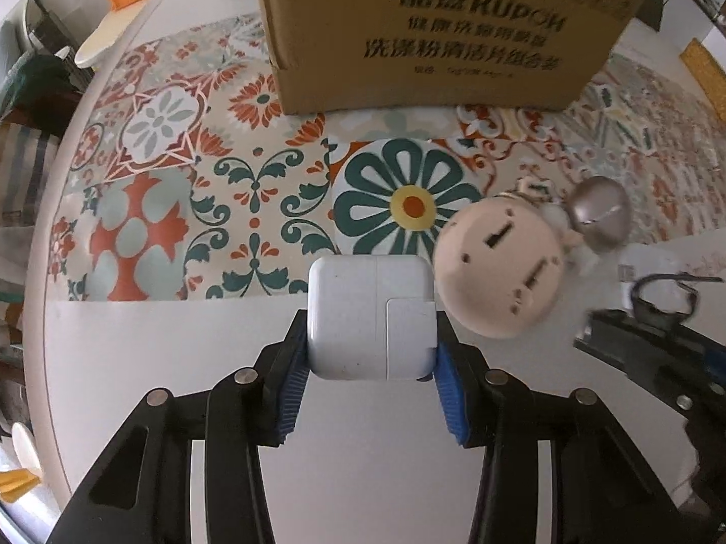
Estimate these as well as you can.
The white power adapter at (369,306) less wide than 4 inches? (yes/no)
Yes
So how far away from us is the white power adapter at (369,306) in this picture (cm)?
10.6 centimeters
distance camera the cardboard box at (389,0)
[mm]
114 millimeters
